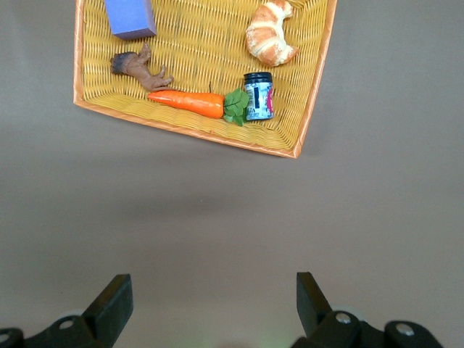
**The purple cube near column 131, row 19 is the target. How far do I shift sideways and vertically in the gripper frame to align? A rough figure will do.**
Left 15 centimetres; up 27 centimetres.

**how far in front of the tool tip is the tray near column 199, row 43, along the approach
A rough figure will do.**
36 centimetres.

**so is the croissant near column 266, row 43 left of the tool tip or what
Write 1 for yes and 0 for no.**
0

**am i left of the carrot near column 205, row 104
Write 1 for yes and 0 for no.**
0

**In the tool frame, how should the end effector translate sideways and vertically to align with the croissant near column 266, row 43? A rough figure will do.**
Right 7 centimetres; up 23 centimetres.

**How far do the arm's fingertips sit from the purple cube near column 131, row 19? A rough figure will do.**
43 centimetres.

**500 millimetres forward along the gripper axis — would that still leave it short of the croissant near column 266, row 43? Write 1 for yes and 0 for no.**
0

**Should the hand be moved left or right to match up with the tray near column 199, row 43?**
Left.

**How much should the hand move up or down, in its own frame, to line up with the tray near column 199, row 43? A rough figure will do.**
Up 25 centimetres.

